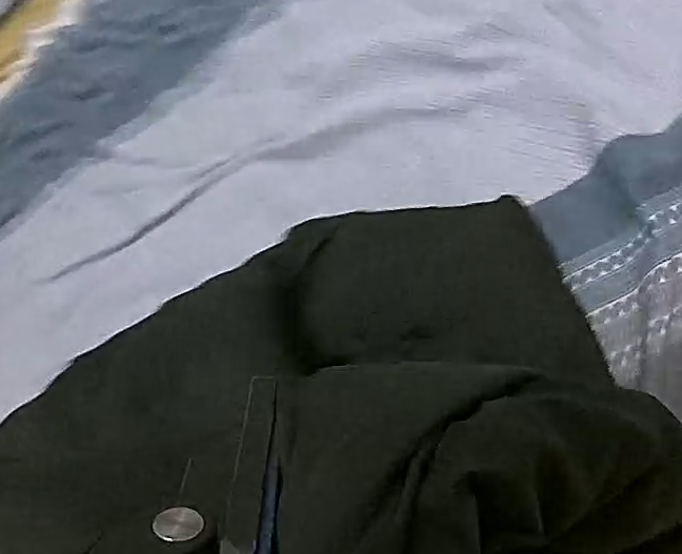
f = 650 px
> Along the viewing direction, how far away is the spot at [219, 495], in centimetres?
The depth is 9.0 cm.
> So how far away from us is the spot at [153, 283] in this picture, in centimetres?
It's roughly 50.0 cm from the lens.
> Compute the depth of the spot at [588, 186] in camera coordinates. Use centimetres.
Roughly 30.8 cm from the viewpoint.
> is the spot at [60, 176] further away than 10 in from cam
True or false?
True
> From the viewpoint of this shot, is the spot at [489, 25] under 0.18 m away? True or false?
False
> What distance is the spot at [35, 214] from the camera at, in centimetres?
It's about 67.3 cm away.
